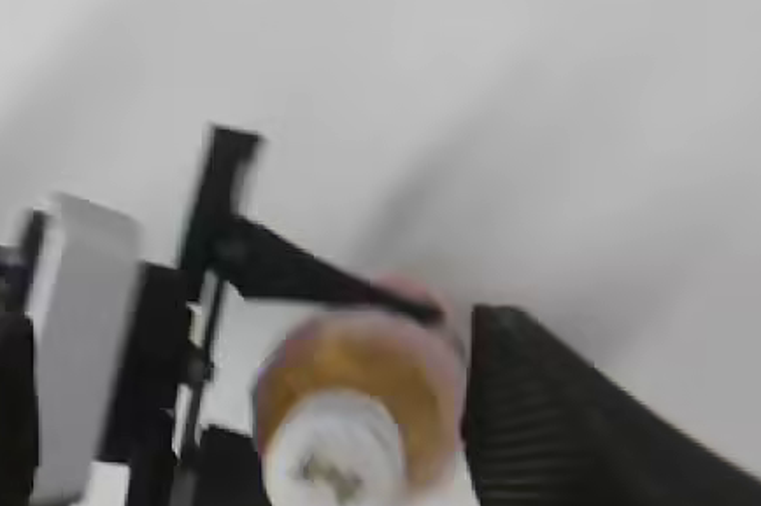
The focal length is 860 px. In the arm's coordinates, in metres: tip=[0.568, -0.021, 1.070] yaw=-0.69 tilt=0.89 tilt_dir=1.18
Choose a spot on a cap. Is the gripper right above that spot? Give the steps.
Cap: pixel (337, 466)
Spot straight below the gripper: (375, 447)
Gap right in the picture ≈ -0.009 m
Gap up in the picture ≈ -0.003 m
Picture right, in the arm's axes = (cos(yaw), sin(yaw)) = (cos(-0.69), sin(-0.69)) = (0.771, -0.637)
Picture up, in the arm's axes = (-sin(yaw), cos(yaw)) = (0.637, 0.771)
Move = gap right · picture right + gap up · picture up = -0.009 · (0.771, -0.637) + (-0.003) · (0.637, 0.771) = (-0.009, 0.003) m
Target = tip + move = (0.568, -0.021) + (-0.009, 0.003) = (0.559, -0.018) m
Length of the move = √((-0.009)² + 0.003²) = 0.009 m
Lined up (within 0.02 m)? 0.009 < 0.02, so yes
